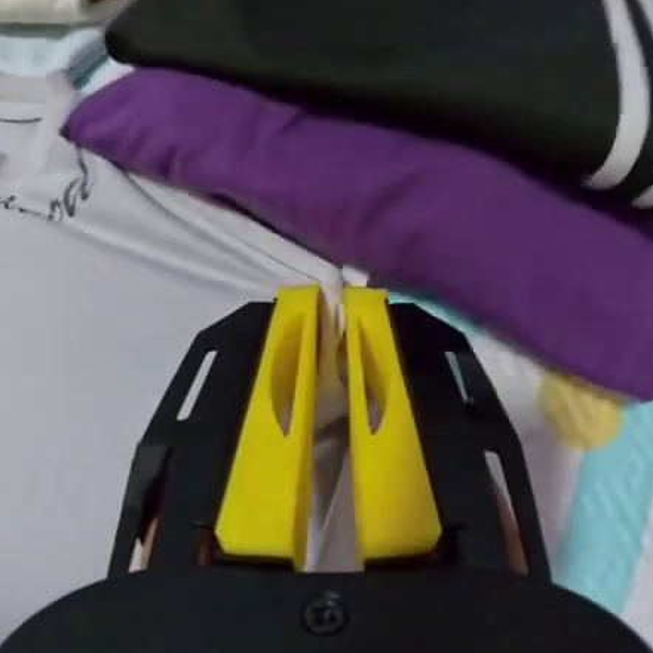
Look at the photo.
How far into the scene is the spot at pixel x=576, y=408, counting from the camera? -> about 8 in
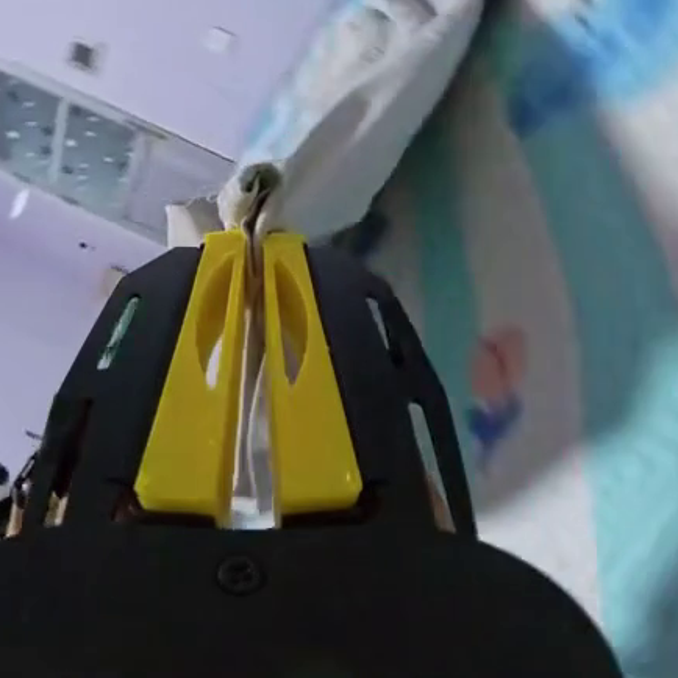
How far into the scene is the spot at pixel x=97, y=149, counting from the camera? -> about 74 in
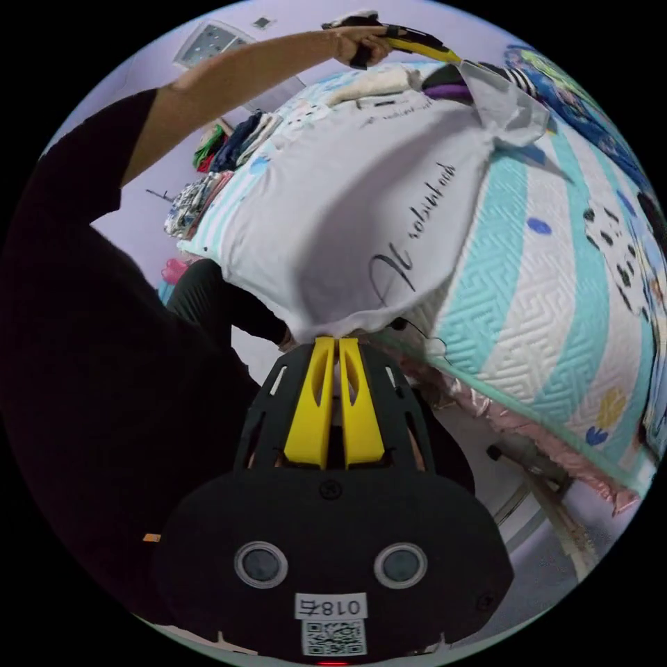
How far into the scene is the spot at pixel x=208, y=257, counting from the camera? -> about 24 in
